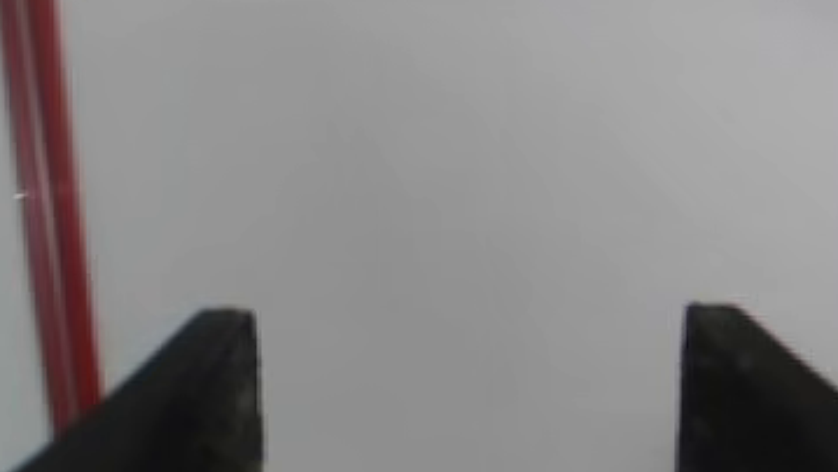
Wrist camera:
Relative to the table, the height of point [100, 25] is 0 mm.
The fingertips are 96 mm off the table.
